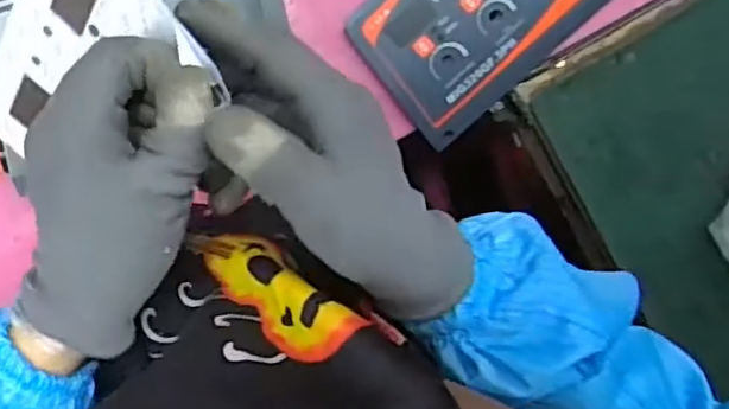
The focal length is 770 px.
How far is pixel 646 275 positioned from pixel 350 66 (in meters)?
0.290

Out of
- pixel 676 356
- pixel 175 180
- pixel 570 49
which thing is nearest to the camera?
pixel 175 180

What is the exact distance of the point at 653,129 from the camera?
687mm

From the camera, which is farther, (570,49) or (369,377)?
(570,49)

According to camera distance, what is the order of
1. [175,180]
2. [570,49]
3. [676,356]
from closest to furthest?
[175,180], [676,356], [570,49]

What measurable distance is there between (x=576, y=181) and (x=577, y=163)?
16 millimetres

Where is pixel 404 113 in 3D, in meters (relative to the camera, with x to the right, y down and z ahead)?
(0.027, -0.072, 0.618)

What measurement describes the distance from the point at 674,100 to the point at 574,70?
0.293 feet

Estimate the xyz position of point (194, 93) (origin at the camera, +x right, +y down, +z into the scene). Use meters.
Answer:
(-0.068, -0.045, 0.300)

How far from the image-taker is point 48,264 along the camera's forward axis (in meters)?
0.309

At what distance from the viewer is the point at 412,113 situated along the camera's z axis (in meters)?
0.618

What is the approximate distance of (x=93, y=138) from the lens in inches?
11.51

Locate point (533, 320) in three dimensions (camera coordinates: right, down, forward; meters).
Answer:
(0.069, 0.049, 0.368)

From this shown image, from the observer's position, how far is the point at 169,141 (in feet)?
0.965

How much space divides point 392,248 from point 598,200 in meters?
0.351

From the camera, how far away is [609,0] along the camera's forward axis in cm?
62.9

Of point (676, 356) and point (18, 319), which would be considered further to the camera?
point (676, 356)

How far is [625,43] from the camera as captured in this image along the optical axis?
66.2 centimetres

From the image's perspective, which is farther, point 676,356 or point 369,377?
point 676,356

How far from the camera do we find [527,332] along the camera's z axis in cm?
36.8

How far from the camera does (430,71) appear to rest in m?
0.609

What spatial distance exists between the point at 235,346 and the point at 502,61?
373 millimetres

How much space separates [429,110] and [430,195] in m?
0.457
